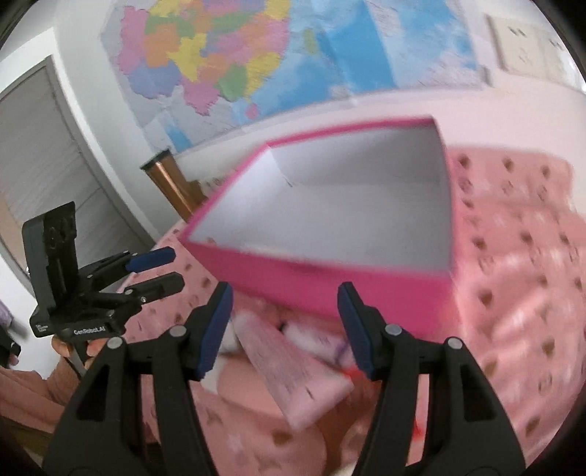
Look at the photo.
If you stretched a string from the surface at x=116, y=268 straight to the surface at x=376, y=93, how long would it be (cm)? Reply in plain English.
Roughly 40.7 cm.
If you stretched a string from the surface at x=184, y=73 straight to the surface at x=325, y=86, how long would it be (cm)? Reply in plain English.
Roughly 33.8 cm.
If you stretched a string from the surface at x=408, y=143 straight to the surface at x=313, y=319, how long would it be (cm)? Reply in plain English.
Roughly 26.1 cm.
Compute the depth of the surface at x=325, y=86 in camera coordinates. Report lengths in cm. Reply in plain English.
The camera is 29.9 cm from the surface at x=325, y=86.
If I'm looking through this camera, how far away is the surface at x=116, y=268 (cm)? Reply in plain English.
Roughly 19.2 cm from the viewpoint.
The surface at x=184, y=73 closer than the surface at x=408, y=143?
No
